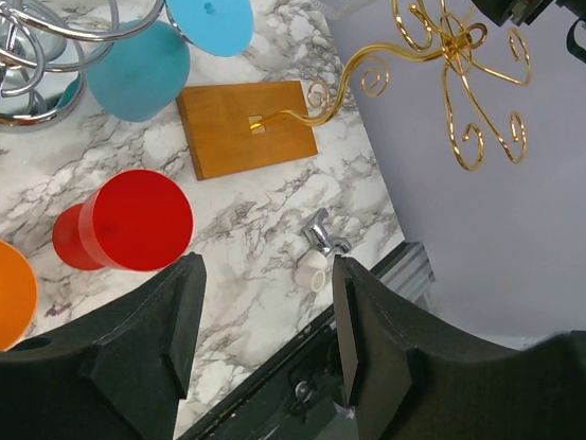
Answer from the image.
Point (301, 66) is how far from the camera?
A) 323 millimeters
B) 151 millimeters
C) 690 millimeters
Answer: C
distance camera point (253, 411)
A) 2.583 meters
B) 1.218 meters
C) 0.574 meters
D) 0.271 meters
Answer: C
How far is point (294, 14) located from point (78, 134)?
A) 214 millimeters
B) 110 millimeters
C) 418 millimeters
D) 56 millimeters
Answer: C
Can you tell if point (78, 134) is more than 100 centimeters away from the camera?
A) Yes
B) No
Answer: B
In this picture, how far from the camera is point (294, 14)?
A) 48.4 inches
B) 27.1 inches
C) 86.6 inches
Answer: B
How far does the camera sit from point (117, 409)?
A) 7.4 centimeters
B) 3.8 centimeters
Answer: A
